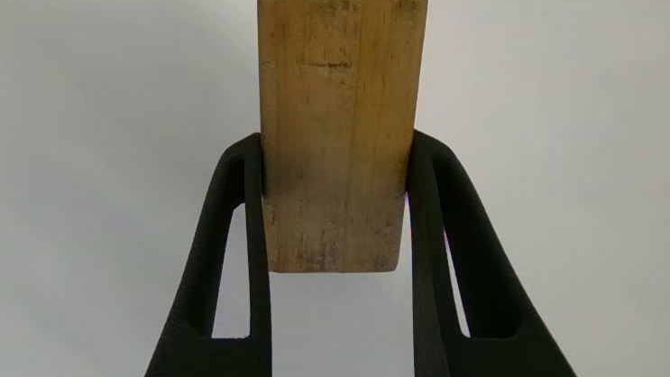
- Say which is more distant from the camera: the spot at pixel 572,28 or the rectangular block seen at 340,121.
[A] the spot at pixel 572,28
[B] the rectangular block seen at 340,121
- A
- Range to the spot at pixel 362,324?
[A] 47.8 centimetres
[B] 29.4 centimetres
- B
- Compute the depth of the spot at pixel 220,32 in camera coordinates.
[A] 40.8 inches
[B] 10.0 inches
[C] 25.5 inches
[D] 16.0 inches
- B
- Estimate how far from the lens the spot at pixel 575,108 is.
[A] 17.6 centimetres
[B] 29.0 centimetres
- B
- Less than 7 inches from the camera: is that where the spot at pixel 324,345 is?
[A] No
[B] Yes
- A
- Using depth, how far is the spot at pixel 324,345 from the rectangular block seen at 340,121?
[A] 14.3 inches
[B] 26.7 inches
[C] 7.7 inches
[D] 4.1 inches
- C
